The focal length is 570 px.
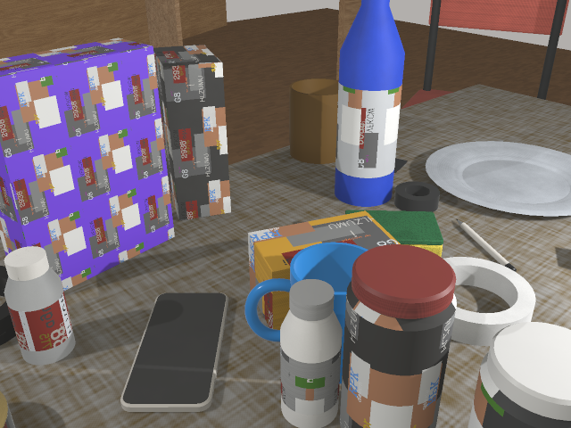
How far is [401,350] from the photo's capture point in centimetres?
33.7

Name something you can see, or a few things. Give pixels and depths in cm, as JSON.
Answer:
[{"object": "box", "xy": [72, 152], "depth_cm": 52.9}, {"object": "jar", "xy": [543, 381], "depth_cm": 31.3}]

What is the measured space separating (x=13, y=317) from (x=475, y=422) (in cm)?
35.4

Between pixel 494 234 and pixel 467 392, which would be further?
pixel 494 234

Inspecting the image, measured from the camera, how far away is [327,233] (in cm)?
53.1

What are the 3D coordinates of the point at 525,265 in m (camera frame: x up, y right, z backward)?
(-0.055, 0.256, -0.604)

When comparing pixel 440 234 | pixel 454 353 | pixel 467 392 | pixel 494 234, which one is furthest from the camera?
pixel 494 234

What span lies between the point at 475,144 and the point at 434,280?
594mm

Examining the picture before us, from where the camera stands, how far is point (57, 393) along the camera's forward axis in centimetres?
45.1

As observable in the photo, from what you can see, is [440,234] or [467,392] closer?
[467,392]

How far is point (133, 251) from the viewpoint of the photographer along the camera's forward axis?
621 millimetres

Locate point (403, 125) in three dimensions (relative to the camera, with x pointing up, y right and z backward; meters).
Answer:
(0.155, 0.206, -0.993)

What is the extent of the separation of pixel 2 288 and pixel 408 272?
40.8cm

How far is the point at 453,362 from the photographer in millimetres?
476

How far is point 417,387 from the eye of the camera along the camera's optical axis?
1.156 feet

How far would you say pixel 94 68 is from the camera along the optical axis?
519mm

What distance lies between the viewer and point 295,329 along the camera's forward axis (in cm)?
38.4

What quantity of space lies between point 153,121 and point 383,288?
1.136 ft
